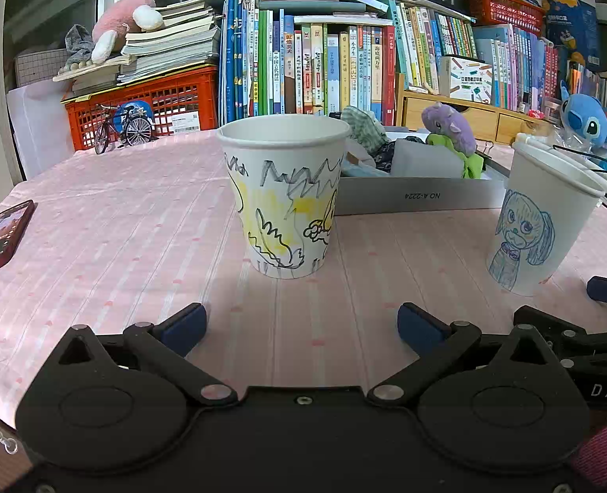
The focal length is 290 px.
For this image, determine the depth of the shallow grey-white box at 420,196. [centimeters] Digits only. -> 25.1
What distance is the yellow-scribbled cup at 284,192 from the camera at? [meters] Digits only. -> 0.149
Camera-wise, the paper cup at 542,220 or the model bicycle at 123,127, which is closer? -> paper cup
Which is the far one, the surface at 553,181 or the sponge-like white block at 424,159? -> sponge-like white block at 424,159
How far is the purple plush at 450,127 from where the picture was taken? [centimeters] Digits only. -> 27.6
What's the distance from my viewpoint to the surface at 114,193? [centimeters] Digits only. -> 30.6
